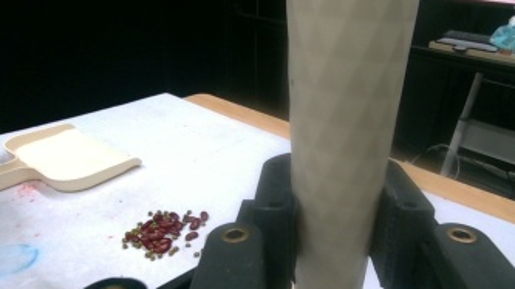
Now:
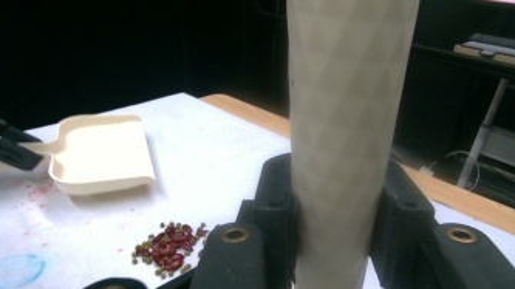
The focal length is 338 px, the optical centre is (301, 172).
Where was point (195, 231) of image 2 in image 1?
[182, 217]
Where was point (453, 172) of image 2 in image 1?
[435, 165]
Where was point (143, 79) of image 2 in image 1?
[125, 83]
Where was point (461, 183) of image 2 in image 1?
[444, 174]
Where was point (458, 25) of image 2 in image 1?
[434, 22]
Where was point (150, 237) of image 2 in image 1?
[139, 224]
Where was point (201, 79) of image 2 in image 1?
[183, 79]
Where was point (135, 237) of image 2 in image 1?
[124, 225]
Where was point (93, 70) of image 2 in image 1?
[74, 74]
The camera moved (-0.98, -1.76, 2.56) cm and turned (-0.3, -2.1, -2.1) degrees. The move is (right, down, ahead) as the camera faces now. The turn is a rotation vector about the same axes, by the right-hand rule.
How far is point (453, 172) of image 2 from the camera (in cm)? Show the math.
Same point in image 1: (435, 165)
Lens distortion: small
With the camera's turn undone = (435, 165) rotated by (0.3, 2.1, 2.1) degrees = (450, 168)
Parallax in y = 168 - 172 = -4 px, too small to triangulate
Depth by eye: about 175.5 cm
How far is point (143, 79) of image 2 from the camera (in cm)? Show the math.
Same point in image 1: (125, 83)
Lens distortion: small
With the camera's turn undone = (125, 83) rotated by (0.3, 2.1, 2.1) degrees = (144, 77)
Parallax in y = 77 - 79 = -2 px, too small to triangulate
Depth by eye: about 138.3 cm
